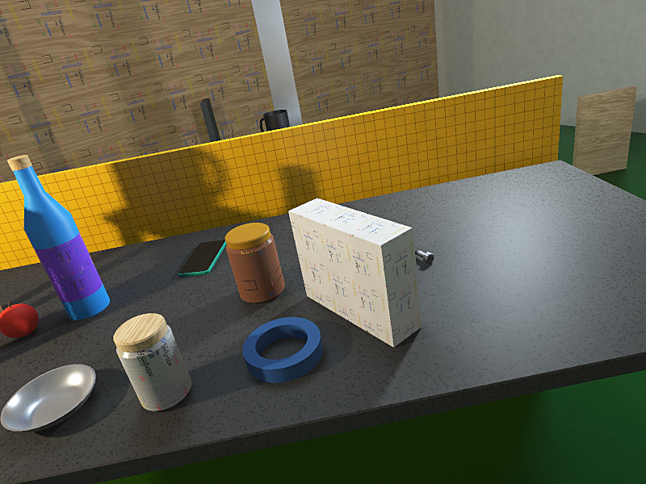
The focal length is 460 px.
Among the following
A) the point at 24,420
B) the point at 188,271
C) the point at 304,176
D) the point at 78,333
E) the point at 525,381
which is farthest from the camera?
the point at 304,176

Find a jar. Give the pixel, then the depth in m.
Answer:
(153, 361), 0.564 m

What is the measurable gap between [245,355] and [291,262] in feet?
0.98

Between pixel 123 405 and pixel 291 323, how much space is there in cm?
25.3

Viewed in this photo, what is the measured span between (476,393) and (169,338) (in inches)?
15.23

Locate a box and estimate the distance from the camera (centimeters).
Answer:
(359, 268), 62.1 centimeters

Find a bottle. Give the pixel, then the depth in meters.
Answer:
[59, 246], 0.787 meters

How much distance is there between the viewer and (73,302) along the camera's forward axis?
831 millimetres

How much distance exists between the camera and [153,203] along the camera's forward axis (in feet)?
3.69

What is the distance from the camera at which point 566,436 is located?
4.078ft

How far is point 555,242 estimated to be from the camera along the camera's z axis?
80.9 cm

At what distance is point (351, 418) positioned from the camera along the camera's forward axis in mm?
548

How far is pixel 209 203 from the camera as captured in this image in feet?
3.74

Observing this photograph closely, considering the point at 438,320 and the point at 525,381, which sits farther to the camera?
the point at 438,320

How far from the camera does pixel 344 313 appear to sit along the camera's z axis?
27.85 inches

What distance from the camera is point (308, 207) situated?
71.4 centimetres

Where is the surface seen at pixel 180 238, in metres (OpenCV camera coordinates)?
(-0.347, -0.009, 1.113)

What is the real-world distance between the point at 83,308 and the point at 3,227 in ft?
1.51

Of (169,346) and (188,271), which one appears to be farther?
(188,271)

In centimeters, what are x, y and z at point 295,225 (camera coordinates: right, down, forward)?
(-4.4, -2.6, 71.8)
